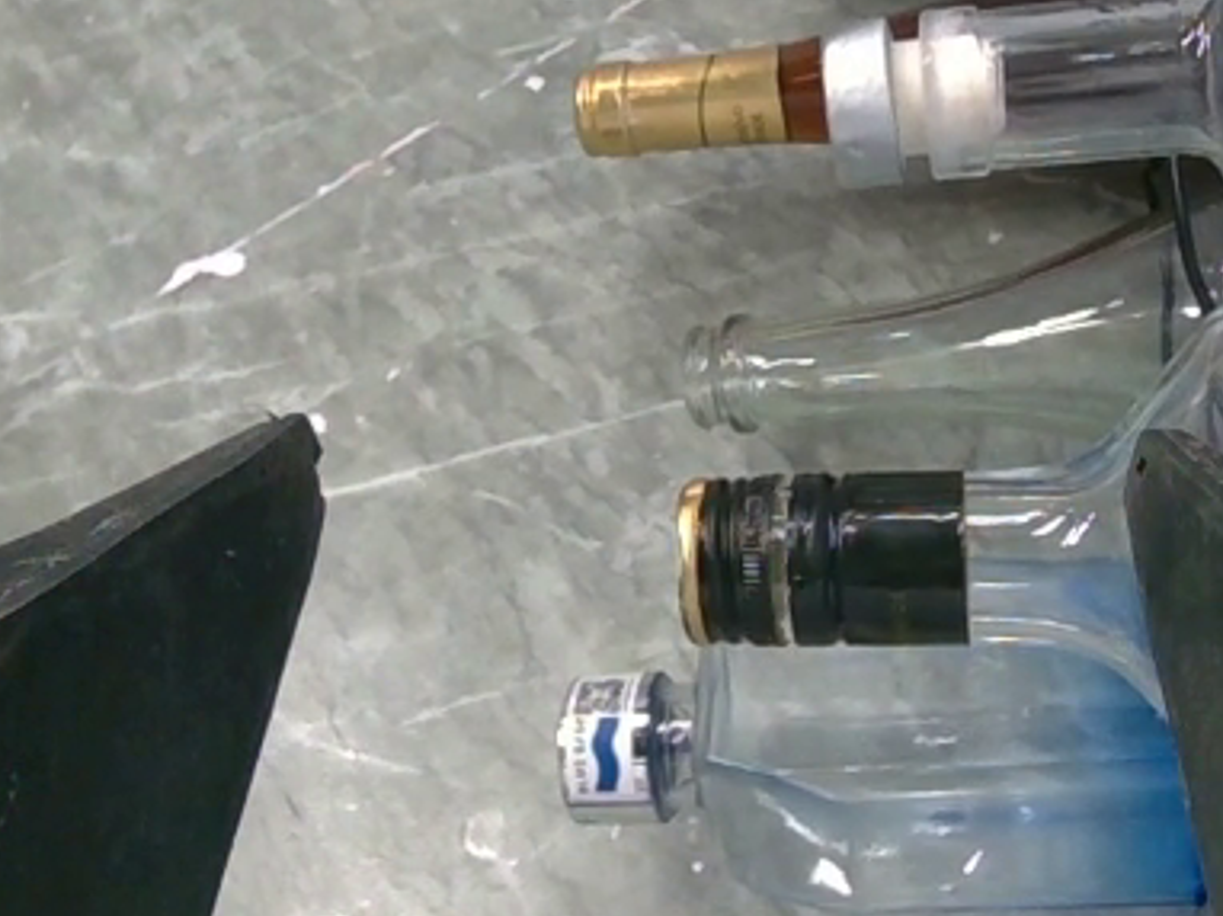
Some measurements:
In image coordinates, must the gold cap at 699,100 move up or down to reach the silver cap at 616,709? Down
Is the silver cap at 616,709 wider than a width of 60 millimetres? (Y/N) N
